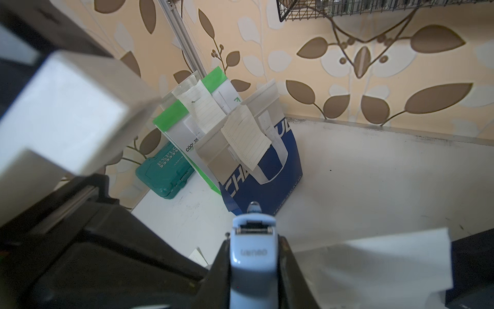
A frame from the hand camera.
**Question:** Please estimate the real-world length of the pale cream lined paper receipt seen at (246, 137), taking its longest visible dimension.
(1) 101 millimetres
(2) 400 millimetres
(3) 201 millimetres
**Answer:** 1

